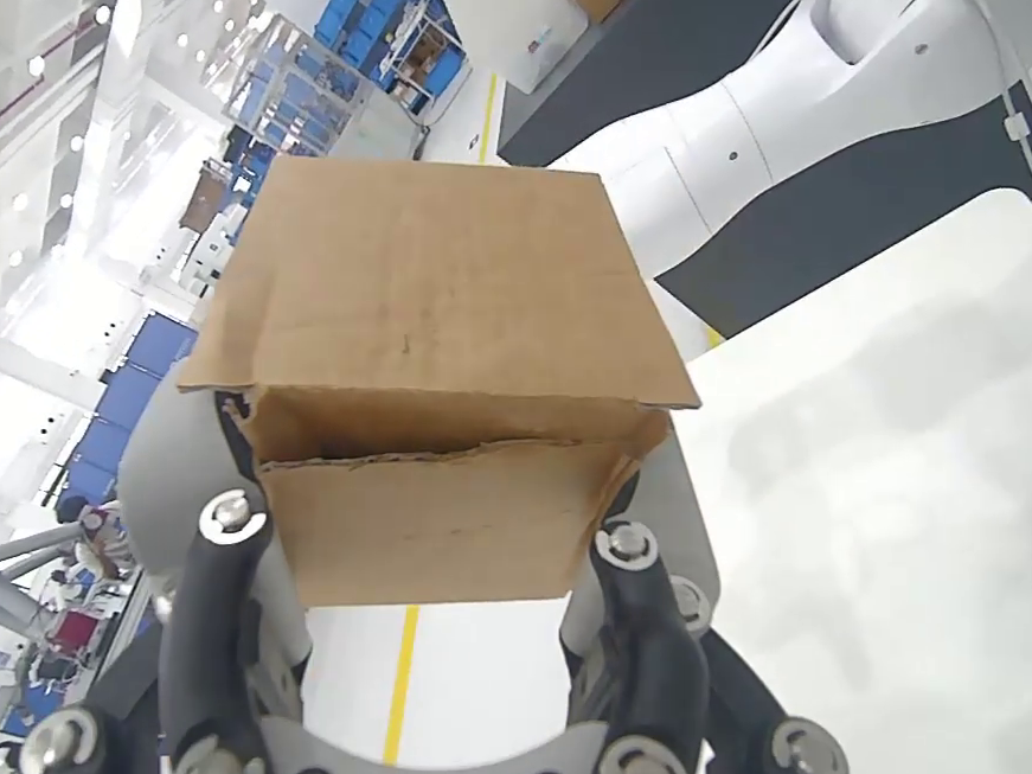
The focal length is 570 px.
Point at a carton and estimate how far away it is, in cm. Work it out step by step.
Pixel: (429, 305)
Edges: (177, 387), (685, 369)
Apparent span = √((685 - 177)² + (387 - 369)²) = 508 px
Physical span ≈ 8.7 cm
Distance = focal length × physical span / apparent span = 570 × 8.7 / 508 = 9.8 cm
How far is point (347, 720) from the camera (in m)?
2.383
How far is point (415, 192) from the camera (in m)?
0.132
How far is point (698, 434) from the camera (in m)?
0.719
